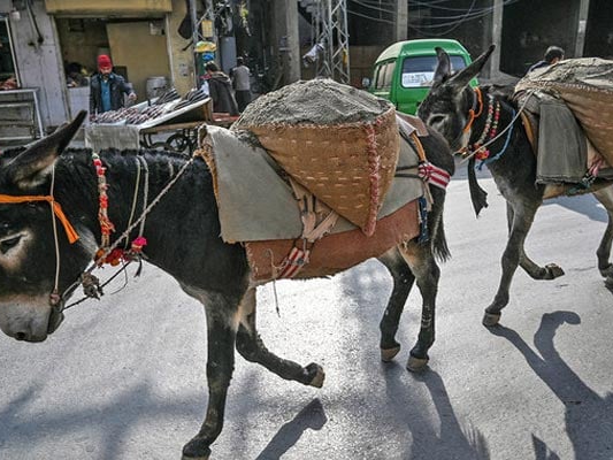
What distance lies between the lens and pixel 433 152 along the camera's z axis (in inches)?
121

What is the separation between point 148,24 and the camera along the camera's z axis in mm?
14322

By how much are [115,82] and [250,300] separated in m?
8.62

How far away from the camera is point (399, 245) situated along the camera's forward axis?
3102mm

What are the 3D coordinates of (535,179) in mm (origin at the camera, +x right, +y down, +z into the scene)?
(1571, -343, 3592)

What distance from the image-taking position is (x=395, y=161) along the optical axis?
2.54 m

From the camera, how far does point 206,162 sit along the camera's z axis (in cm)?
241

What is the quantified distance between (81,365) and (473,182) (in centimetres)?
295

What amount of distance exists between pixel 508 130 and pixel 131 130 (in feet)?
18.5

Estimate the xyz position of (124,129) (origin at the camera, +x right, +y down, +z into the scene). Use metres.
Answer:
(-2.60, -1.44, 7.64)

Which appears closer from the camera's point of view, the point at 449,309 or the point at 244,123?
the point at 244,123

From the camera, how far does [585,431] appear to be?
104 inches

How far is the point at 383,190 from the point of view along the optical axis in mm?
2499

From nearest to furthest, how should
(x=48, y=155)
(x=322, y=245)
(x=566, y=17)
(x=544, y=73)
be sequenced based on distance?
(x=48, y=155) < (x=322, y=245) < (x=544, y=73) < (x=566, y=17)

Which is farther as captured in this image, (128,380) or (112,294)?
(112,294)

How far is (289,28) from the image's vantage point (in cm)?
1617

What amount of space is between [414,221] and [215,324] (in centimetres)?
118

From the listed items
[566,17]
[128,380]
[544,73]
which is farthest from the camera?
[566,17]

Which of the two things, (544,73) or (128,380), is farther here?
(544,73)

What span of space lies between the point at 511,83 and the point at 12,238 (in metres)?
3.75

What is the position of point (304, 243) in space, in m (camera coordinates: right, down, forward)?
(-0.01, 0.06, 2.43)

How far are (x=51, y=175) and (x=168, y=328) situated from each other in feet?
6.51

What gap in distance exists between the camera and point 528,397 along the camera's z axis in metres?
2.93
